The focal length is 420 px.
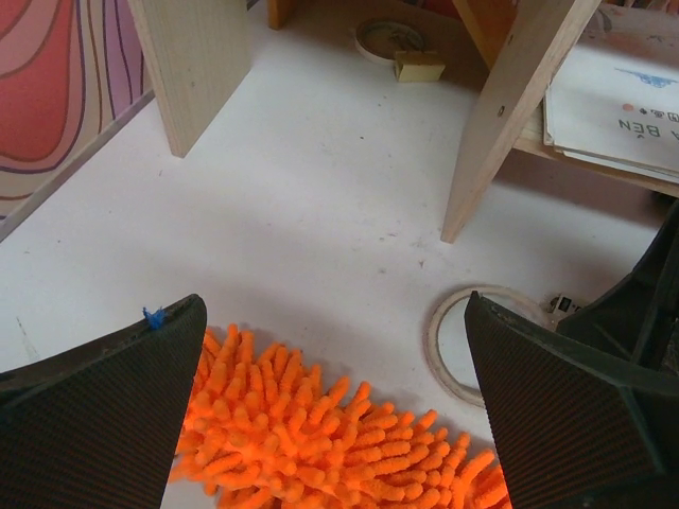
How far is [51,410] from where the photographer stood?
0.07 m

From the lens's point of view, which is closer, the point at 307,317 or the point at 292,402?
the point at 292,402

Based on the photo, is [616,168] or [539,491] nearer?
[539,491]

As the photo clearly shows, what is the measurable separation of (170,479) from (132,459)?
6.78 inches

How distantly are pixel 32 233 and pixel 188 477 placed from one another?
0.753ft

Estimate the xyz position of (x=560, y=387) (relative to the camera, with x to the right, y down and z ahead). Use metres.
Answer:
(0.046, 0.028, 0.086)

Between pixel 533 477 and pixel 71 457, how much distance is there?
0.10 m

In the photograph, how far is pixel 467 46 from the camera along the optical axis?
0.53 metres

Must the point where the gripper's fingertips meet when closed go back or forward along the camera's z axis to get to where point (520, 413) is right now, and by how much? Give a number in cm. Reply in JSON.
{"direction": "back", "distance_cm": 4.4}

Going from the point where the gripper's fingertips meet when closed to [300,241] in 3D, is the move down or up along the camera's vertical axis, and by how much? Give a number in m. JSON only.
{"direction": "up", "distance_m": 0.028}

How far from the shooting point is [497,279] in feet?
1.14

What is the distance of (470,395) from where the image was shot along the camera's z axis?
0.29 m

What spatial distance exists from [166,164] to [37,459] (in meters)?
0.34

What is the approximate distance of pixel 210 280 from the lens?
31.6cm

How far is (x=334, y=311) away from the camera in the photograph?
31.4 centimetres

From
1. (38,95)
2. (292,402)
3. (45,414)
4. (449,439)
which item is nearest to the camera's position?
(45,414)

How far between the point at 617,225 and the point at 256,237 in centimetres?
33.9

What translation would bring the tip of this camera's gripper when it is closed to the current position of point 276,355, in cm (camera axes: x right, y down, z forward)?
(-3.8, 4.6, 11.1)

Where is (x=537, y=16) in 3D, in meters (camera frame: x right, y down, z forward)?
(0.125, -0.150, 0.261)

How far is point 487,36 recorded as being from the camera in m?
0.43

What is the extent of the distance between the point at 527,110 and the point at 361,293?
169mm

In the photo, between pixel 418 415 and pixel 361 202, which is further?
pixel 361 202

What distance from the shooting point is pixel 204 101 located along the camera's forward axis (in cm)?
37.8

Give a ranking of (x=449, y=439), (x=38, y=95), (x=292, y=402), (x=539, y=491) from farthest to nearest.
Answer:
(x=38, y=95) → (x=449, y=439) → (x=292, y=402) → (x=539, y=491)

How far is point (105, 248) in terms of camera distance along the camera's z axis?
0.32m

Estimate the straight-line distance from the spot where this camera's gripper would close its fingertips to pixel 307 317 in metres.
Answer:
0.16

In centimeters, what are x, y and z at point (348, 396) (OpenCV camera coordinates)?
(0.6, 9.6, 28.1)
